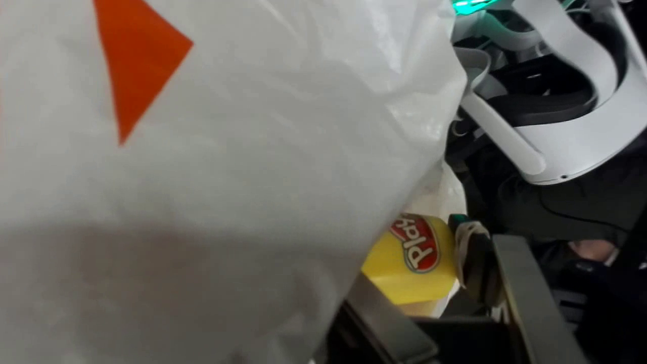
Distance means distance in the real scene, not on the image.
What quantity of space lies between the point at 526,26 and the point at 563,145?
0.149 m

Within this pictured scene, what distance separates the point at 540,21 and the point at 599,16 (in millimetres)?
110

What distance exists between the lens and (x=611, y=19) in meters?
0.404

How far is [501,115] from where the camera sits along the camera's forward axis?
399mm

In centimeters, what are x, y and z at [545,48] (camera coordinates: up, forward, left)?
(18.3, 50.2, -29.8)

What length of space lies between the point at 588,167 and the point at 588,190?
66.3cm

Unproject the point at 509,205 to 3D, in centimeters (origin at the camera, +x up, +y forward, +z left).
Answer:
(-5.8, 98.9, -49.2)

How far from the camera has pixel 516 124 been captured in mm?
396

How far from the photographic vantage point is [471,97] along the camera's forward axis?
403 millimetres

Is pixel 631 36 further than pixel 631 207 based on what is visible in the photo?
No

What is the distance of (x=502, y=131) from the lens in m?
0.400

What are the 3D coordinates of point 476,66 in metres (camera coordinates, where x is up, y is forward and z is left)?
(0.137, 0.434, -0.177)

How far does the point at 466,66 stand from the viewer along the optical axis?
1.478ft

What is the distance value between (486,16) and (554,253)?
2.771ft

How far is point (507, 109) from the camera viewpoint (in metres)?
0.395

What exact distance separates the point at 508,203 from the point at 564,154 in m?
0.651

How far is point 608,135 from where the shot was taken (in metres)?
0.386

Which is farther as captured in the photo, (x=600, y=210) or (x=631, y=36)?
(x=600, y=210)

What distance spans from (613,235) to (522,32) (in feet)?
2.593

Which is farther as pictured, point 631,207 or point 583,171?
point 631,207

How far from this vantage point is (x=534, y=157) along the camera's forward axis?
396 mm
